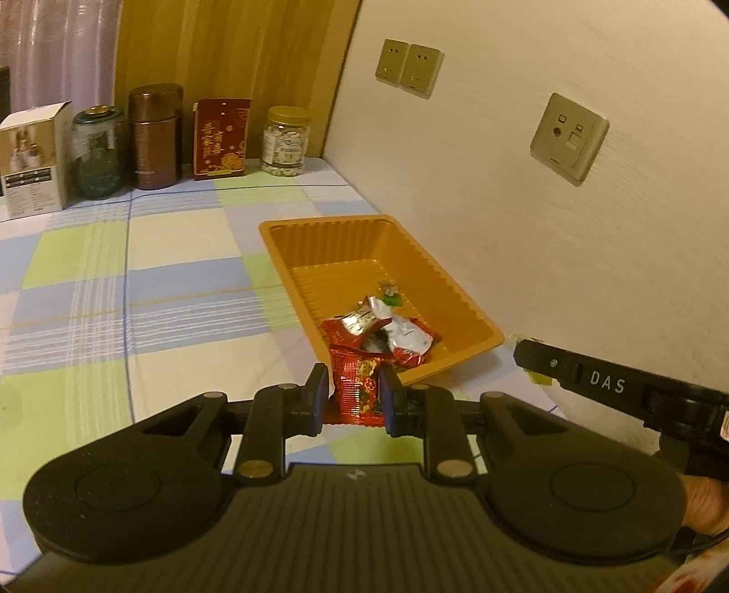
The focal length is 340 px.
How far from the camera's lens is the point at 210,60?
0.52 m

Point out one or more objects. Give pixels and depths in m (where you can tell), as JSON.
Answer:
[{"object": "white box", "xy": [32, 160]}, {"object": "checked cloth", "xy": [136, 283], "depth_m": 0.382}, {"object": "wall", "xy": [546, 228], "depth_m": 0.373}, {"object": "brown canister", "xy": [155, 137], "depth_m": 0.496}, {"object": "red snack packet", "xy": [357, 388], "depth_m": 0.146}, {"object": "red tin", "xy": [221, 137], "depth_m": 0.571}]

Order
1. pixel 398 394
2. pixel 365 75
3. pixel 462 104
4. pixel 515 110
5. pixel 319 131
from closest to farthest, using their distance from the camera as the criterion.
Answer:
pixel 398 394 < pixel 515 110 < pixel 462 104 < pixel 365 75 < pixel 319 131

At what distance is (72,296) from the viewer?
329 mm

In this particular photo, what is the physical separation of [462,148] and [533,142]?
125mm

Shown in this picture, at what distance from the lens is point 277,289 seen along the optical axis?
43.6 cm

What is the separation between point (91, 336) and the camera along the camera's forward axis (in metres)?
0.30

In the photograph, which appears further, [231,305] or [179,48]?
[179,48]

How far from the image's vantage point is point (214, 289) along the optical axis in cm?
40.9

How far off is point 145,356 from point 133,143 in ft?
1.41

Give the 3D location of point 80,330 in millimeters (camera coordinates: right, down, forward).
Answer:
(-320, 49, 301)

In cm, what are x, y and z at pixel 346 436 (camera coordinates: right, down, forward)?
(-0.7, 14.0, 30.4)

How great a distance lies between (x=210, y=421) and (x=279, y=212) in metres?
0.54

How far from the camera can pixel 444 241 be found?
1.740 feet

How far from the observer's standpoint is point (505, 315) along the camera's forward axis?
0.45 metres

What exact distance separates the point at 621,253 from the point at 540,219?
0.384ft

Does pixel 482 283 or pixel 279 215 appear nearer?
pixel 482 283

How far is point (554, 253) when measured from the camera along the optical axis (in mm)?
369
